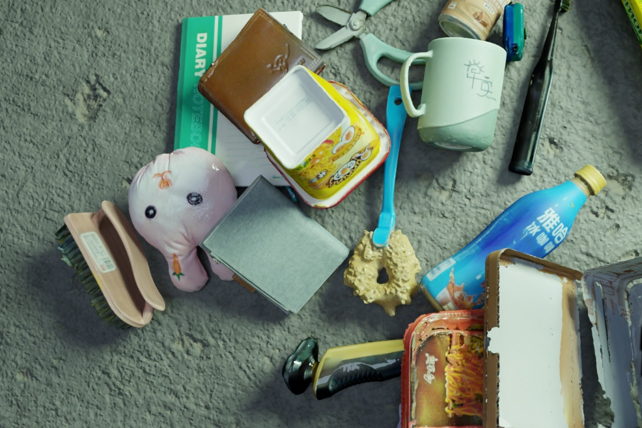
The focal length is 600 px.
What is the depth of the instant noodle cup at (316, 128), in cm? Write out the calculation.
Edges: (272, 86), (361, 182)
Physical size parallel to the image plane ≈ 13.2 cm
Size in the image = √((361 − 272)² + (182 − 86)²) = 131 px
Depth = focal length × physical size / size in the image = 600 × 13.2 / 131 = 60.5 cm
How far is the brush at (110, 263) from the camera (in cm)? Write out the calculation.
Edges: (72, 212), (146, 325)
Physical size parallel to the image plane ≈ 15.1 cm
Size in the image = √((146 − 72)² + (325 − 212)²) = 135 px
Depth = focal length × physical size / size in the image = 600 × 15.1 / 135 = 67.1 cm
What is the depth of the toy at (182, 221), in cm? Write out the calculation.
Edges: (184, 148), (185, 291)
Physical size parallel to the image plane ≈ 15.9 cm
Size in the image = √((185 − 184)² + (291 − 148)²) = 143 px
Depth = focal length × physical size / size in the image = 600 × 15.9 / 143 = 66.7 cm
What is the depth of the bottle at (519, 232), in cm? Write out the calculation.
Edges: (433, 306), (599, 173)
Physical size parallel to the image plane ≈ 22.2 cm
Size in the image = √((599 − 433)² + (306 − 173)²) = 213 px
Depth = focal length × physical size / size in the image = 600 × 22.2 / 213 = 62.5 cm
